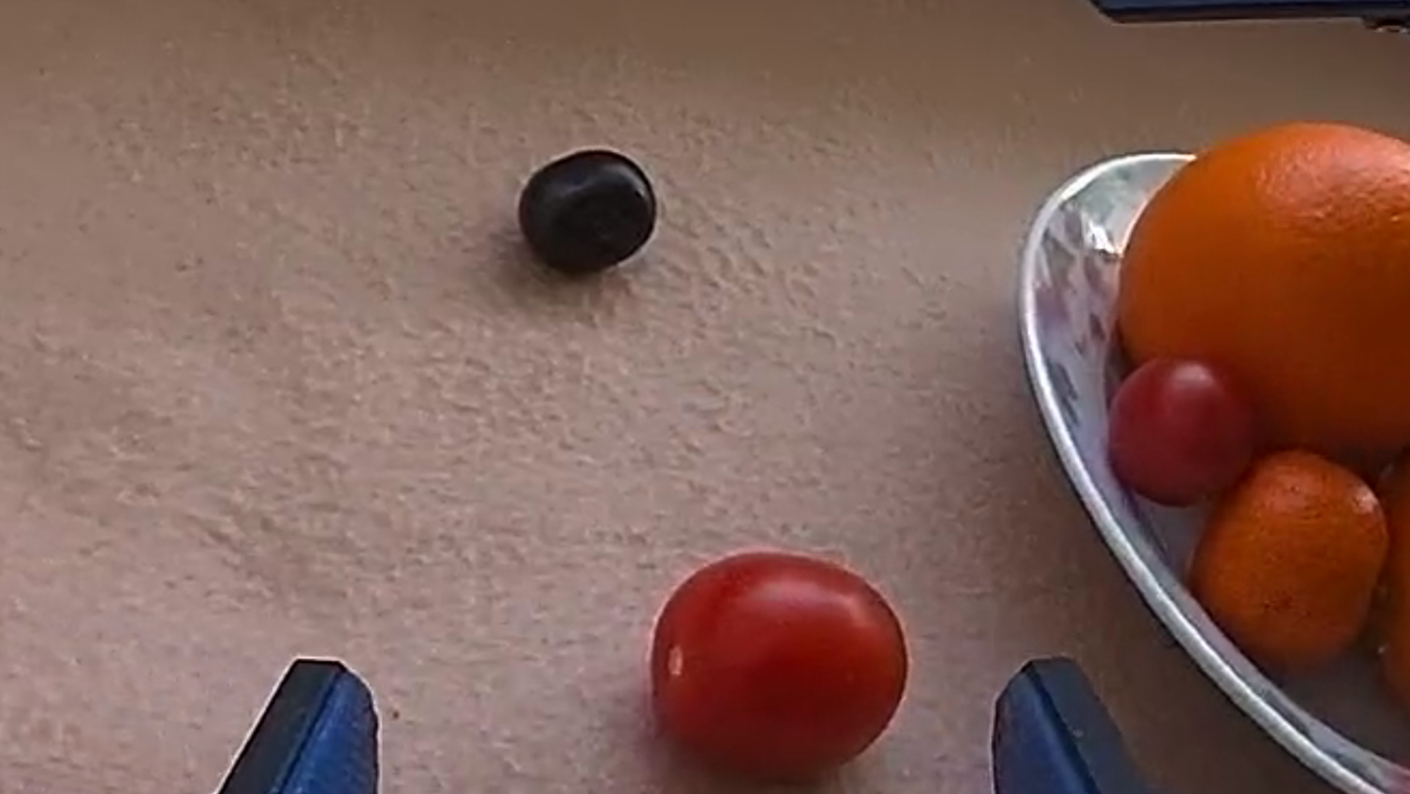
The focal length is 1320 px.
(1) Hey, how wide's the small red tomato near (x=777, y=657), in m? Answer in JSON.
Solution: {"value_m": 0.033}
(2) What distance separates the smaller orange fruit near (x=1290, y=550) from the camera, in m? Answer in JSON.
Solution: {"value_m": 0.195}
